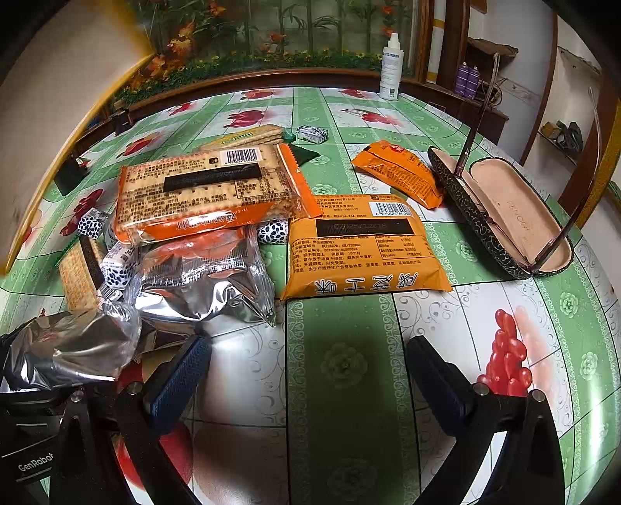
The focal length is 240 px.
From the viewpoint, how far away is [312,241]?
129 millimetres

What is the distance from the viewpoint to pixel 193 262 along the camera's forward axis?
0.11m

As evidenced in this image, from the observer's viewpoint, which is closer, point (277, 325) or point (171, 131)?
point (277, 325)

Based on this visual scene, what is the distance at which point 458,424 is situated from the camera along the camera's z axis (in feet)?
0.17

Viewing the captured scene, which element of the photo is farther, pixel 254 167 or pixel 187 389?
pixel 254 167

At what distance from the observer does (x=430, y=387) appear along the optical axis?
79mm

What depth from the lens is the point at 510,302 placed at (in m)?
0.12

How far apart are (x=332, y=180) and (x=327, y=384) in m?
0.16

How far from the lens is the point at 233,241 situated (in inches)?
4.95

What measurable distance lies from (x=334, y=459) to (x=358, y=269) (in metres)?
0.09

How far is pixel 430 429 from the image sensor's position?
8.4 cm

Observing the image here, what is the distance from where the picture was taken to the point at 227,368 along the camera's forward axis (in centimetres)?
10.6

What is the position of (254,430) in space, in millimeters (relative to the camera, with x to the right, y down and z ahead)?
(-23, 73, 88)

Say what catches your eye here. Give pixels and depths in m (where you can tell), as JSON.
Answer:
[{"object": "flat orange-yellow printed packet", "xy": [365, 249], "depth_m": 0.126}, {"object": "open patterned glasses case", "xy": [505, 218]}]

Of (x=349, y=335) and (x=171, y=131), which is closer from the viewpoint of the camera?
(x=349, y=335)

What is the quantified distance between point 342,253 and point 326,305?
0.03 metres

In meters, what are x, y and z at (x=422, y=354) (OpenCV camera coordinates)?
(0.050, 0.037, 0.091)

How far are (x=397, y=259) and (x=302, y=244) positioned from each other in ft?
0.17
